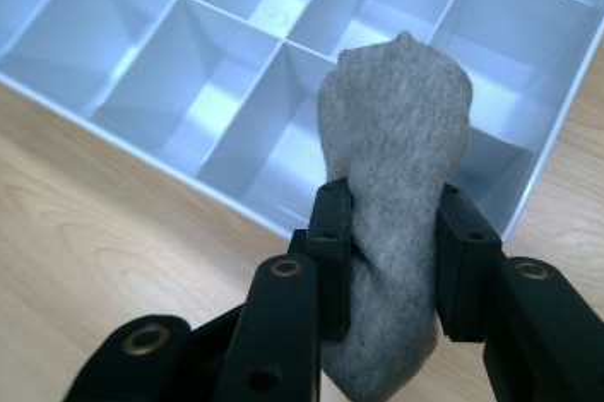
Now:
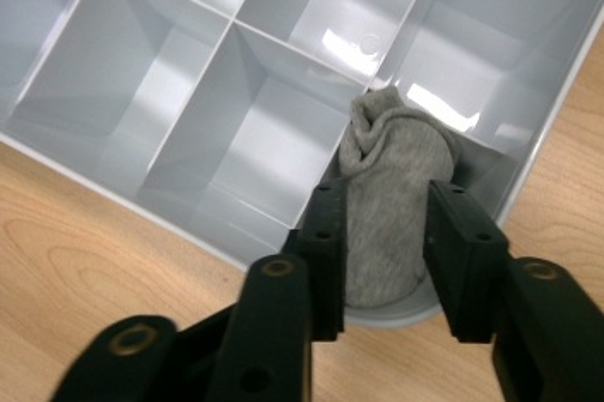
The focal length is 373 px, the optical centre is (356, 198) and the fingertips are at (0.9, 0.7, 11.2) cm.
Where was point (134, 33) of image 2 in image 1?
[192, 61]
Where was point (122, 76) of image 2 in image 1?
[178, 97]
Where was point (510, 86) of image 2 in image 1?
[523, 104]
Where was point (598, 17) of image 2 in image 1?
[591, 44]
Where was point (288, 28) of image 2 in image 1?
[330, 48]
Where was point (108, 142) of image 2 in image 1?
[161, 153]
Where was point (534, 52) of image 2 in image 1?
[542, 75]
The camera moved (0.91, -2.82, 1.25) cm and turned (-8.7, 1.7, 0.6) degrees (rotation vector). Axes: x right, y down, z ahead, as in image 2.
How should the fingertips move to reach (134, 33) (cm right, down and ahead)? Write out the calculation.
Same point in image 1: (192, 61)
Lens distortion: small
Without the rotation = (192, 61) rotated by (8.7, -1.7, -0.6) degrees = (164, -8)
Shift in y = -8 − 33 = -41 px
Pixels from centre = -8 − 198 = -206 px
Depth = (focal length × move down − pixels from centre × move ahead) ÷ shift = (373 × (-2.82) − (-206) × 1.25) ÷ (-41) = (-1051.86 − (-257.5)) ÷ (-41) = -794.36 ÷ (-41) = 19.4 cm
Right of the camera = (x − centre x) × depth ÷ focal length = (134 − 356) × 19.4 ÷ 373 = -11.5 cm
Down from the camera = (y − centre y) × depth ÷ focal length = (33 − 198) × 19.4 ÷ 373 = -8.6 cm
From the fingertips = (right, down, depth) − fingertips = (-11.5, -8.6, 19.4) − (0.9, 0.7, 11.2) = (-12.4, -9.3, 8.2) cm
Between the fingers? no
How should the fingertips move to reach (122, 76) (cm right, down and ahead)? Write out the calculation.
Same point in image 1: (178, 97)
Lens distortion: small
Without the rotation = (178, 97) rotated by (8.7, -1.7, -0.6) degrees = (152, 33)
Shift in y = 33 − 76 = -43 px
Pixels from centre = 33 − 198 = -165 px
Depth = (focal length × move down − pixels from centre × move ahead) ÷ shift = (373 × (-2.82) − (-165) × 1.25) ÷ (-43) = (-1051.86 − (-206.25)) ÷ (-43) = -845.61 ÷ (-43) = 19.7 cm
Right of the camera ≈ -12.6 cm
Down from the camera ≈ -6.5 cm
From the fingertips = (right, down, depth) − fingertips = (-12.6, -6.5, 19.7) − (0.9, 0.7, 11.2) = (-13.5, -7.2, 8.5) cm
Between the fingers? no
